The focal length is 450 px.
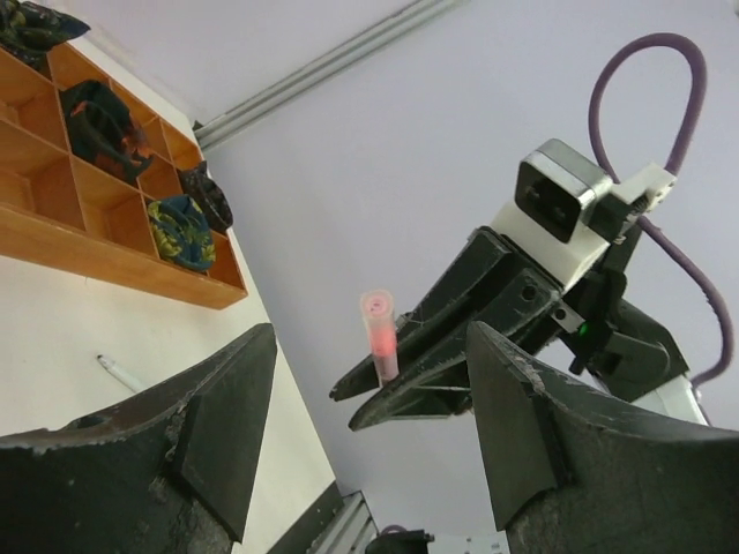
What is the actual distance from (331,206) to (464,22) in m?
0.417

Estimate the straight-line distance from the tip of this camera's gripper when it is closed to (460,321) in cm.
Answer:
12.0

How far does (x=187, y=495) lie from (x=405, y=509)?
74.6 cm

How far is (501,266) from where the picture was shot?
24.9 centimetres

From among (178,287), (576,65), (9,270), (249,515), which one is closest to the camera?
(9,270)

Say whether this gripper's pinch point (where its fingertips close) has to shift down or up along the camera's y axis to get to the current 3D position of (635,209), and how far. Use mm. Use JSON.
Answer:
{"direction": "up", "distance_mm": 52}

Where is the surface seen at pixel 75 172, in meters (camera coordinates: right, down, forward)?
(-0.273, -0.094, 0.404)

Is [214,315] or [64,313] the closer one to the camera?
[64,313]

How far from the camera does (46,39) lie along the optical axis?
1.304 ft

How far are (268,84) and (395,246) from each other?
1.313ft

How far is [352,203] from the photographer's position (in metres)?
0.820

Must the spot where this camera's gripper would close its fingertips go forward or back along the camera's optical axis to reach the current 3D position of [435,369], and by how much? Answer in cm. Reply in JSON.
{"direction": "forward", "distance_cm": 7.9}

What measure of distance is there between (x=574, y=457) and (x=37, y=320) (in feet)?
1.293

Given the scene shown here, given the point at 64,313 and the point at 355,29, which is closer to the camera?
the point at 64,313

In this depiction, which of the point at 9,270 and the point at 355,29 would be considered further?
the point at 355,29

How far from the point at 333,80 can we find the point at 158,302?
1.868ft

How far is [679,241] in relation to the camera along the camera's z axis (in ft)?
2.295

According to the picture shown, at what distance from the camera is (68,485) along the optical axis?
0.163 ft

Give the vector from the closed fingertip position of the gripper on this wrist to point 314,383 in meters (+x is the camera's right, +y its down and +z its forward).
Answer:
(-0.106, 0.169, 0.641)

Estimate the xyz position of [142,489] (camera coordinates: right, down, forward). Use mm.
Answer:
(-34, 31, 64)

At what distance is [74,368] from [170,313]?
0.509ft

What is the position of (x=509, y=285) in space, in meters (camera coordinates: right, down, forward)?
(0.070, 0.005, 0.237)

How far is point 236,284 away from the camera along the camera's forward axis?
0.598 metres

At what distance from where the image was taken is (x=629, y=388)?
0.326m

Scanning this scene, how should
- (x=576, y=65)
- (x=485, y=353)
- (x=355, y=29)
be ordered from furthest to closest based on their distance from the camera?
1. (x=355, y=29)
2. (x=576, y=65)
3. (x=485, y=353)

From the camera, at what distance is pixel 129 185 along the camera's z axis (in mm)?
463

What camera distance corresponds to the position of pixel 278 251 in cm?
83.6
